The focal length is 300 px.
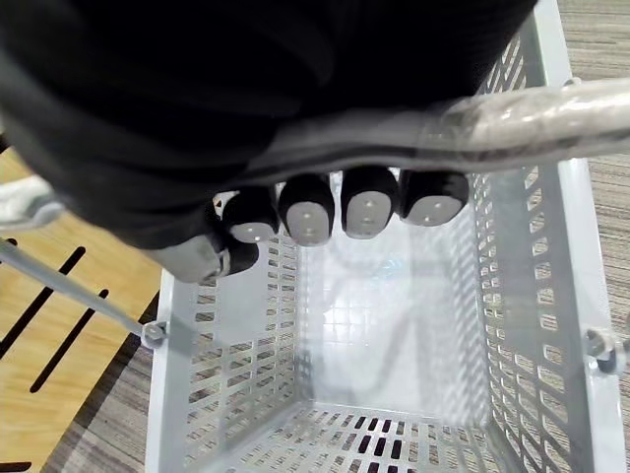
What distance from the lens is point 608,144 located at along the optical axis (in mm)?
61

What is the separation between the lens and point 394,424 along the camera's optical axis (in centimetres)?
30.9

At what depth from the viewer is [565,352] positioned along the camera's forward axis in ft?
0.452

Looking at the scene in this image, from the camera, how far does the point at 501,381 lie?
250mm

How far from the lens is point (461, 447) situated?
0.269 m

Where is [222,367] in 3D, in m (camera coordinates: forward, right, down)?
(0.251, -0.071, 0.100)

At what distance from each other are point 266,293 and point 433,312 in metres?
0.191

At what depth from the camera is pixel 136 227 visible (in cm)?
7.1

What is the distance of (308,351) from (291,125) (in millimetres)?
340

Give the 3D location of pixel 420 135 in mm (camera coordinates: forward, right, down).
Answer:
(66, 25, -25)

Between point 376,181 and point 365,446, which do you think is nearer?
point 376,181

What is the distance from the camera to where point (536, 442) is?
0.604 feet

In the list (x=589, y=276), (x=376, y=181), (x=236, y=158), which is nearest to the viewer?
(x=236, y=158)

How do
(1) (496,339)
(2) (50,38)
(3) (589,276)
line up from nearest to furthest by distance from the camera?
(2) (50,38), (3) (589,276), (1) (496,339)

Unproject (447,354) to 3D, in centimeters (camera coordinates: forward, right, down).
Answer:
(32.8, 15.5, 11.7)

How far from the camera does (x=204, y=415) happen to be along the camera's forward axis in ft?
0.747

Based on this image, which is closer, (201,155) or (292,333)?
(201,155)

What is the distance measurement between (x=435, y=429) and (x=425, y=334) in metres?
0.093

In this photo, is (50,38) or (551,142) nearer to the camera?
(50,38)

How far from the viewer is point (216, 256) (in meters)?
0.095

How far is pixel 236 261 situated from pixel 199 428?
7.50 inches

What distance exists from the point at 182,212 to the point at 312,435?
0.293 m

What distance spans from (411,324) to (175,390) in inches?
9.97
